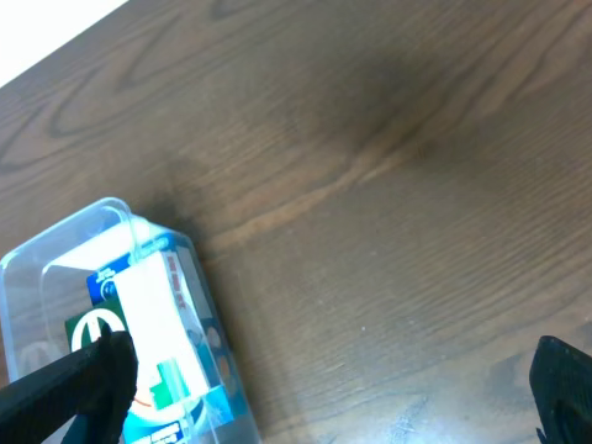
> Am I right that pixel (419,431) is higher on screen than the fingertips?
No.
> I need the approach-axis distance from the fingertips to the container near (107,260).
The remaining forward travel before the fingers are even with the container near (107,260) is 21.2 cm.
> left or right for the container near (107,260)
The container near (107,260) lies to the gripper's left.
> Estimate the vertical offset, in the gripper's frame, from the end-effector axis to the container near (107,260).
The up/down offset of the container near (107,260) from the tool axis, in the tool frame, is 9.6 cm down.
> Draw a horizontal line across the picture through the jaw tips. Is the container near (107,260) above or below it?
The container near (107,260) appears above the jaw tips in the picture.
